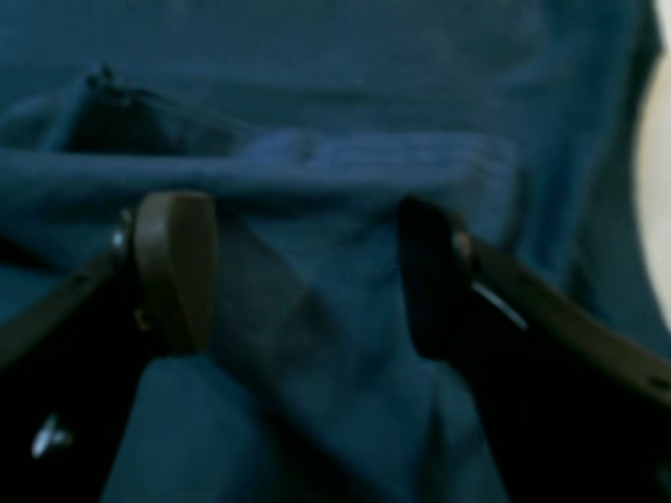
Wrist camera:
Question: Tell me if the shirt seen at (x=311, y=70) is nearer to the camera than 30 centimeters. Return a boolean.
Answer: true

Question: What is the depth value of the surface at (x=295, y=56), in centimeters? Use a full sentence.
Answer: The depth of the surface at (x=295, y=56) is 13.2 centimeters.

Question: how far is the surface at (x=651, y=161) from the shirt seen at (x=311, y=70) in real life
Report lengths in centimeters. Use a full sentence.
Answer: The distance separating the shirt seen at (x=311, y=70) and the surface at (x=651, y=161) is roughly 14.2 centimeters.

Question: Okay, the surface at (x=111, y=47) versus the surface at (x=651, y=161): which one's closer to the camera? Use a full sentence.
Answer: From the camera's viewpoint, the closer of the surface at (x=111, y=47) and the surface at (x=651, y=161) is the surface at (x=111, y=47).

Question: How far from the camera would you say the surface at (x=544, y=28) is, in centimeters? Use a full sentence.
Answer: The distance from the camera to the surface at (x=544, y=28) is 14.9 centimeters.

